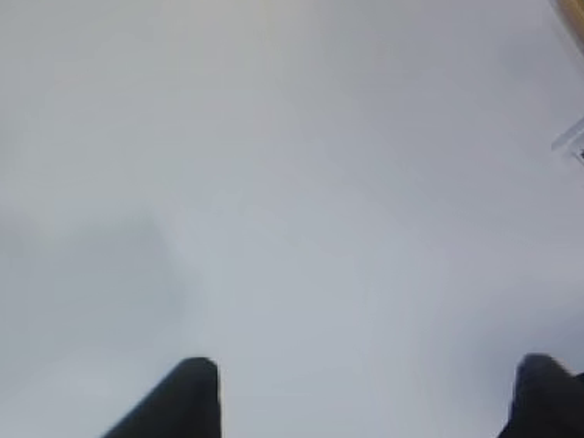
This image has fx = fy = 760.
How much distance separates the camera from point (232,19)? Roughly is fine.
41 cm.
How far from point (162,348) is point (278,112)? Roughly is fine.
13 cm.
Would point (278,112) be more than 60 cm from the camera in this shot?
No.
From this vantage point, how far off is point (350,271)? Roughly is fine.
39 cm.
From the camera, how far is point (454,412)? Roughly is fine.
38 cm.
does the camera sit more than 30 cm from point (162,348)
Yes.
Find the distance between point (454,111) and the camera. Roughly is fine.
40 cm.
